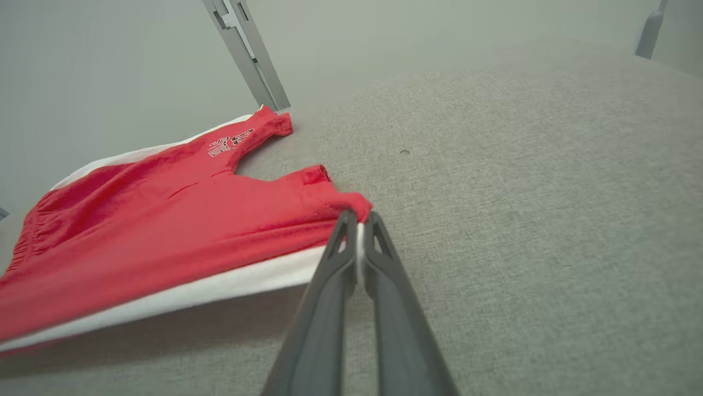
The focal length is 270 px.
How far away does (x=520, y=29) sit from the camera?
2.012ft

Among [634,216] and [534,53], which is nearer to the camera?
[634,216]

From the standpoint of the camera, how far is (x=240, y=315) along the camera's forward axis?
162 mm

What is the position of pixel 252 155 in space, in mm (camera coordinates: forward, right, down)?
(296, -107, -45)

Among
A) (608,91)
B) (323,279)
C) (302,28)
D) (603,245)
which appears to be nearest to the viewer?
(323,279)

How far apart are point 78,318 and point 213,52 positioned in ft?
2.07

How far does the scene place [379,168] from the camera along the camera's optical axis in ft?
0.72

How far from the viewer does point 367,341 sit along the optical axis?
0.13 m

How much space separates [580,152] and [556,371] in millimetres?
141

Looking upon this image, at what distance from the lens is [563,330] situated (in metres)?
0.12

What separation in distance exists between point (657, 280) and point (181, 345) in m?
0.25

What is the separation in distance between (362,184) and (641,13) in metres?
0.90

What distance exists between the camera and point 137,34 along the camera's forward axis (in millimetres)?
573

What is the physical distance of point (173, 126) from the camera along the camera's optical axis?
0.71m

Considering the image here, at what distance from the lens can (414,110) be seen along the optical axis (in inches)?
10.82

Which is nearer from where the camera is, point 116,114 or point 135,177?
point 135,177

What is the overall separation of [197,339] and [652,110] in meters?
0.34

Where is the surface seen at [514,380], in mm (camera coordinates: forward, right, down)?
(109, 67, 75)

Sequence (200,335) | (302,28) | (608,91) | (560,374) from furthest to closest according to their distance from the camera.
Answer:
(302,28) → (608,91) → (200,335) → (560,374)

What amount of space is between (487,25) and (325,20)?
1.195ft

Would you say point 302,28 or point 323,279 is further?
point 302,28

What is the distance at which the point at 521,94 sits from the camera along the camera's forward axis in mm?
248

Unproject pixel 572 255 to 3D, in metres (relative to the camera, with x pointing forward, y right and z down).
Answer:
(0.133, 0.110, 0.029)
